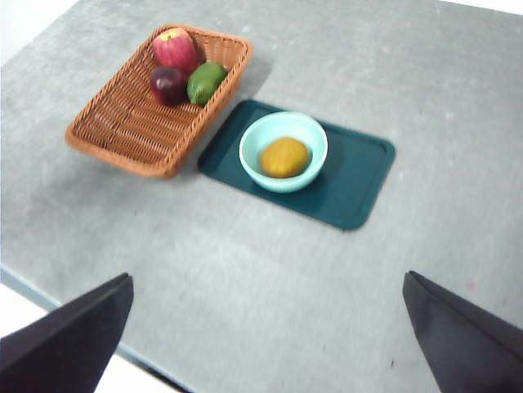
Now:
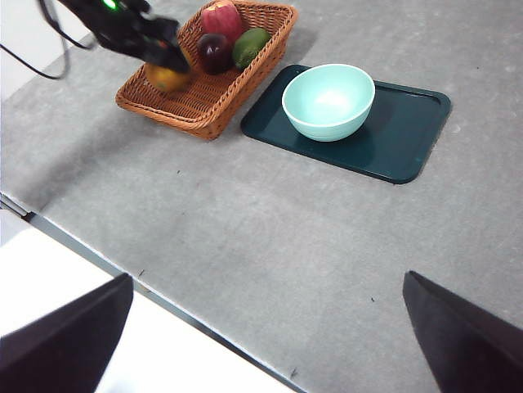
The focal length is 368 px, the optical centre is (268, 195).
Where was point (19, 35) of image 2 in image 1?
out of view
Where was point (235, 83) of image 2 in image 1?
[191, 127]
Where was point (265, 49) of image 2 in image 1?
[220, 89]
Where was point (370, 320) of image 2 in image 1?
[322, 369]
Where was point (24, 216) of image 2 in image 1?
out of view
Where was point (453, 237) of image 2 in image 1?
[395, 286]
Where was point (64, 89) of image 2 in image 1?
[5, 112]
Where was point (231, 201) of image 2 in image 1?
[191, 247]
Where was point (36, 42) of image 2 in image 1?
out of view
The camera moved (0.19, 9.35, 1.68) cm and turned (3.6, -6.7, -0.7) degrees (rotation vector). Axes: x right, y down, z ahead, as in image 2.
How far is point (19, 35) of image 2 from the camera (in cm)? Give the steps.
Same point in image 1: out of view, so can't triangulate
Depth by eye ≈ 74.8 cm
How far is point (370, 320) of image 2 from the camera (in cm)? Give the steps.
Same point in image 1: (322, 369)
Lens distortion: small
Without the rotation = (322, 369) rotated by (-3.6, 6.7, 0.7) degrees = (367, 404)
Disparity in y = 404 - 320 = 84 px
Pixels from centre = 404 - 195 = 209 px
Depth = (focal length × move down - pixels from centre × move ahead) / disparity = (368 × 9.35 - 209 × 1.68) / 84 = (3440.8 - 351.12) / 84 = 3089.68 / 84 = 36.8 cm
